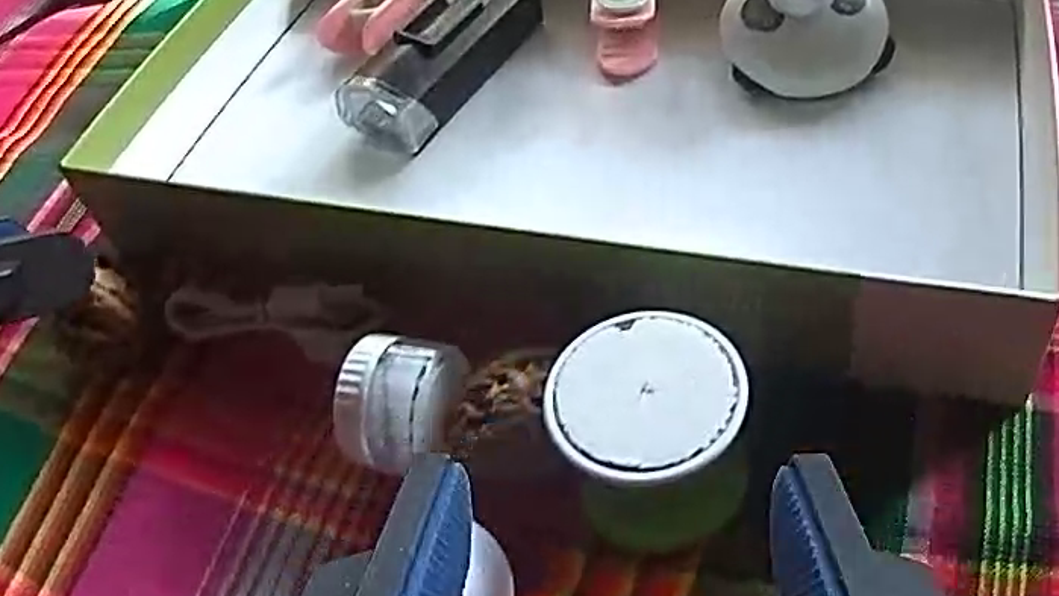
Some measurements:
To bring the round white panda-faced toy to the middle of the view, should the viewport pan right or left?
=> right
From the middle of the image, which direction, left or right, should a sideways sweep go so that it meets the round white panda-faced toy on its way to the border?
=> right
